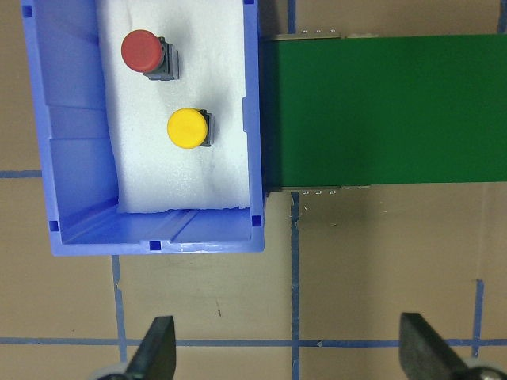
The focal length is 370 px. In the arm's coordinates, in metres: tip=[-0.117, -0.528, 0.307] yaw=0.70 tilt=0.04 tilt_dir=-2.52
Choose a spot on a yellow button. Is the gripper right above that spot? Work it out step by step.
Yellow button: at (188, 129)
Where the gripper would land: (276, 209)
Error right in the image ~ -0.084 m
Error up in the image ~ 0.098 m
Image right, in the arm's axes = (cos(yaw), sin(yaw)) = (cos(0.70), sin(0.70)) = (0.765, 0.644)
Image up, in the arm's axes = (-sin(yaw), cos(yaw)) = (-0.644, 0.765)
Move = error right * image right + error up * image up = -0.084 * (0.765, 0.644) + 0.098 * (-0.644, 0.765) = (-0.127, 0.021) m
Target = tip + move = (-0.117, -0.528) + (-0.127, 0.021) = (-0.244, -0.507) m
Length of the move = sqrt((-0.127)**2 + 0.021**2) = 0.129 m
Lined up (within 0.02 m)? 0.129 >= 0.02, so no
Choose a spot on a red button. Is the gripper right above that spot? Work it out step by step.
Red button: at (140, 51)
Where the gripper would land: (276, 209)
Error right in the image ~ -0.124 m
Error up in the image ~ 0.170 m
Image right, in the arm's axes = (cos(yaw), sin(yaw)) = (cos(0.70), sin(0.70)) = (0.765, 0.644)
Image up, in the arm's axes = (-sin(yaw), cos(yaw)) = (-0.644, 0.765)
Move = error right * image right + error up * image up = -0.124 * (0.765, 0.644) + 0.170 * (-0.644, 0.765) = (-0.204, 0.050) m
Target = tip + move = (-0.117, -0.528) + (-0.204, 0.050) = (-0.321, -0.478) m
Length of the move = sqrt((-0.204)**2 + 0.050**2) = 0.210 m
Lined up (within 0.02 m)? 0.210 >= 0.02, so no
